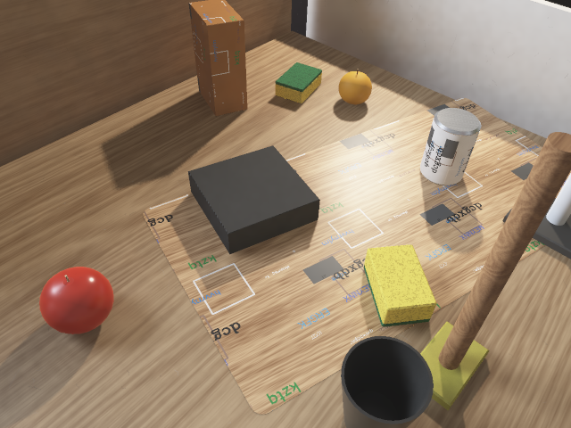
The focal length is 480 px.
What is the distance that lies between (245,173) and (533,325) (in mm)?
453

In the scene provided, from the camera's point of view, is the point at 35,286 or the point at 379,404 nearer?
the point at 379,404

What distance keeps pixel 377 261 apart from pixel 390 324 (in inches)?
3.20

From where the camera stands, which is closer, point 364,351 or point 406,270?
point 364,351

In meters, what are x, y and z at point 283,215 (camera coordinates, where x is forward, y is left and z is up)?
(0.683, 0.003, -0.002)

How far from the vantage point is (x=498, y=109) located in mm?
1013

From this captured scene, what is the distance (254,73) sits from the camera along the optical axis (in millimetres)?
1040

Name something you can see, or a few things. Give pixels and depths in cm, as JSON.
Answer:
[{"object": "can", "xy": [450, 145], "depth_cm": 73.6}, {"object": "sponge", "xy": [298, 82], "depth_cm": 95.7}, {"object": "box", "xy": [252, 198], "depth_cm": 70.0}]

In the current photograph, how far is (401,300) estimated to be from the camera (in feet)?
1.908

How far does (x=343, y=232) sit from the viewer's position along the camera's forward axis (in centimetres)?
71.6

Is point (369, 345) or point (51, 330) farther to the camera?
point (51, 330)

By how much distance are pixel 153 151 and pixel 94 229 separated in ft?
0.628

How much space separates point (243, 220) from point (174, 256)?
10.8cm

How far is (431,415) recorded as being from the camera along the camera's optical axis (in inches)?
20.63

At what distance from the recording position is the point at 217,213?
26.62 inches

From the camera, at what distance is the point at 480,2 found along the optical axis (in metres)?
0.923

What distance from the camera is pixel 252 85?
39.62 inches

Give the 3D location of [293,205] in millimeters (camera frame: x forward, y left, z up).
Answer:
(691, -12, 12)
